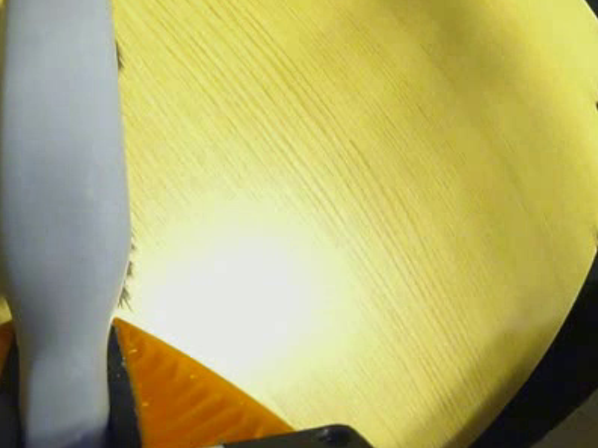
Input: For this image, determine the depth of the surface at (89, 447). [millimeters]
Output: 91 millimeters
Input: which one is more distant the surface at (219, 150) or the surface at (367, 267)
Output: the surface at (367, 267)
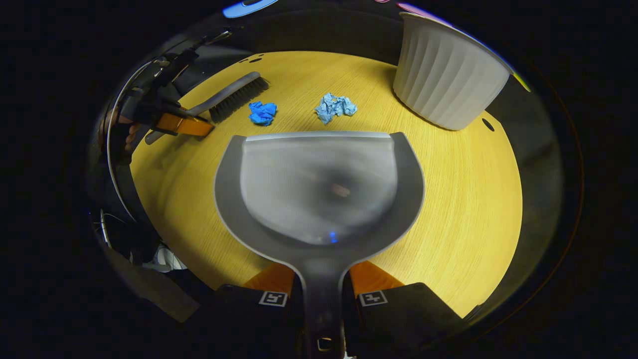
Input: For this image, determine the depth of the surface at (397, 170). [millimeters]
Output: 166 millimeters
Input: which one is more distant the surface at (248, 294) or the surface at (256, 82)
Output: the surface at (256, 82)
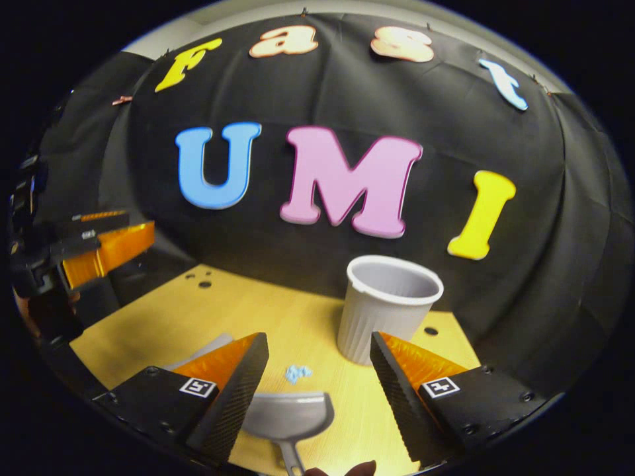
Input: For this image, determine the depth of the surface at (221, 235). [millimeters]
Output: 694 millimeters
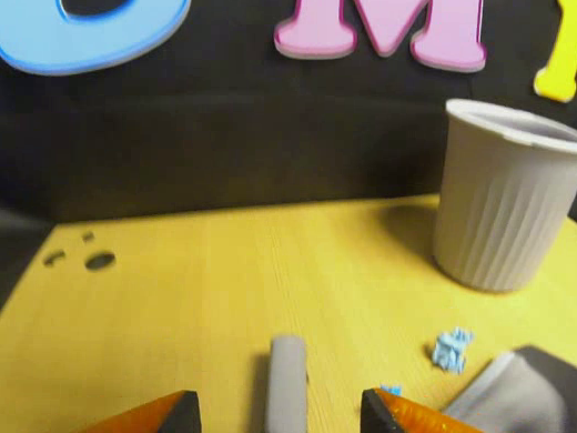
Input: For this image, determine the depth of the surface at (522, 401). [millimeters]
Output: 230 millimeters
